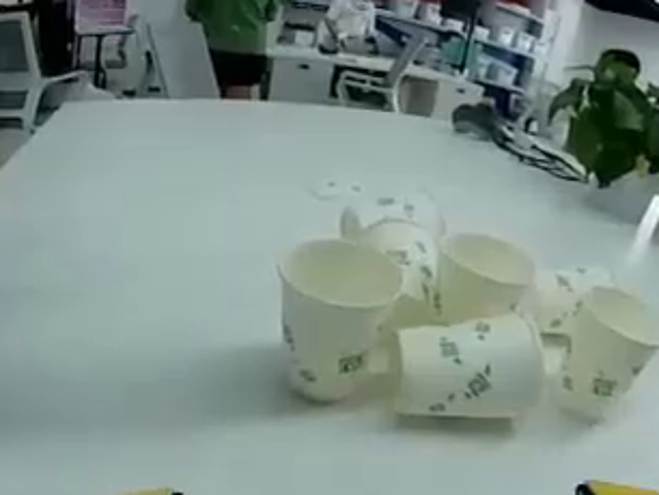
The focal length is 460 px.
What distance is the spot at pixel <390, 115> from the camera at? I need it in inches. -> 48.1 in.
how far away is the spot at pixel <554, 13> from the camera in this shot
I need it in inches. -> 181.3 in.
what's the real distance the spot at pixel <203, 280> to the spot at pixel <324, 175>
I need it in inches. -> 12.9 in.
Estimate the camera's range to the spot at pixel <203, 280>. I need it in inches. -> 15.0 in.
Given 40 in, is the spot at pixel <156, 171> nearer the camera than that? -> Yes.
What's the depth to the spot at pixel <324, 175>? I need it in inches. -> 26.1 in.
